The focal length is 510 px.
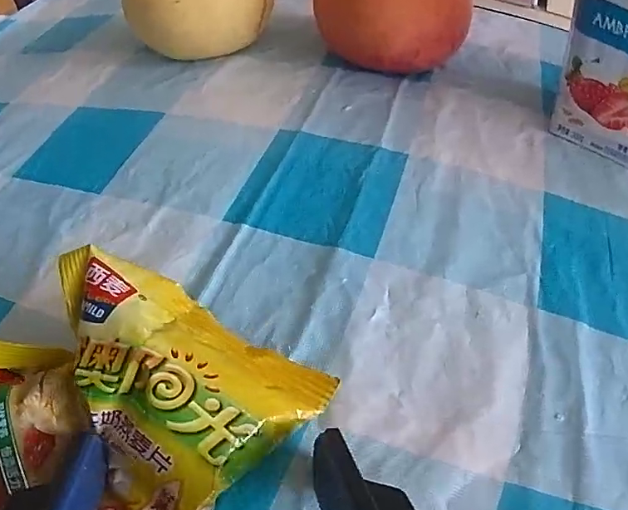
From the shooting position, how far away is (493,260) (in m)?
0.17

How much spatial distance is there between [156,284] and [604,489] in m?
0.14

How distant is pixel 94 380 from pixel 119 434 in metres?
0.01

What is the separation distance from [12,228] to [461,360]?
0.573ft

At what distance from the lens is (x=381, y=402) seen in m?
0.13

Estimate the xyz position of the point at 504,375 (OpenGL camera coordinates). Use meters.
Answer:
(0.056, -0.033, -0.138)

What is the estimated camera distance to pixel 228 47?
0.808ft

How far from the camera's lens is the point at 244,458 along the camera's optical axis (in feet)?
0.34

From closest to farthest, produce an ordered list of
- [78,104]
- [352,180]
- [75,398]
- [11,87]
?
[75,398] → [352,180] → [78,104] → [11,87]

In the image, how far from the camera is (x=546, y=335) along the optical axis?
0.15m

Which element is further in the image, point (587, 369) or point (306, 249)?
point (306, 249)

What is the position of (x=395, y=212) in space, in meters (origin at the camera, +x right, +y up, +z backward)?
(0.029, 0.015, -0.179)

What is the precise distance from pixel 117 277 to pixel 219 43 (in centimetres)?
16.5

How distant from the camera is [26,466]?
9.9 centimetres

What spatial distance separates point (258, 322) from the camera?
0.497ft

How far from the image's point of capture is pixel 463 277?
0.16 metres

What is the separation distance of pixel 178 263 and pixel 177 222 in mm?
20

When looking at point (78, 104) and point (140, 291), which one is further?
point (78, 104)

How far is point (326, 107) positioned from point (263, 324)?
11.3 cm

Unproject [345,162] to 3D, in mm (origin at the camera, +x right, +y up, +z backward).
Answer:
(13, 36, -197)

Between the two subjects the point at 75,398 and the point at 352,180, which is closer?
the point at 75,398

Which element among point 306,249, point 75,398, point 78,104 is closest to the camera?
point 75,398

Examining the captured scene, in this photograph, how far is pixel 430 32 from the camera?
0.692 feet
